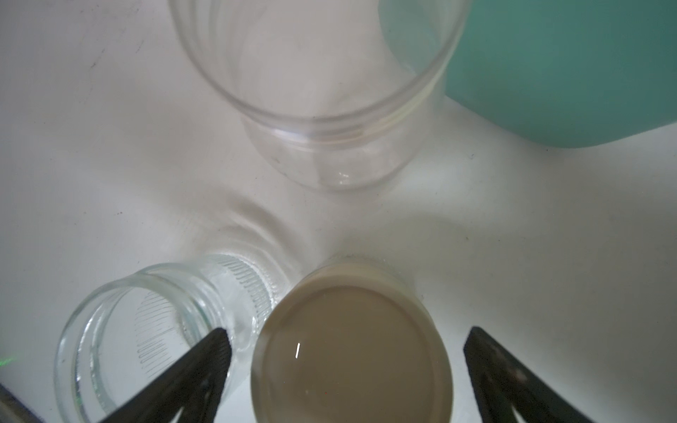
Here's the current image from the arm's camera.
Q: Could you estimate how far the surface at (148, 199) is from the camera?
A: 18.5 centimeters.
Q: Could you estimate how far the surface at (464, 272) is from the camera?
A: 16.5 centimeters.
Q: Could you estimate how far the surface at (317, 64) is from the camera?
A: 18.5 centimeters.
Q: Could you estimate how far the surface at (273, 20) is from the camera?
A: 19.2 centimeters.
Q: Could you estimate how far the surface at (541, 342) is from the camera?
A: 15.7 centimeters.
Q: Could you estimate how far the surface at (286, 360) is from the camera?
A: 10.0 centimeters.
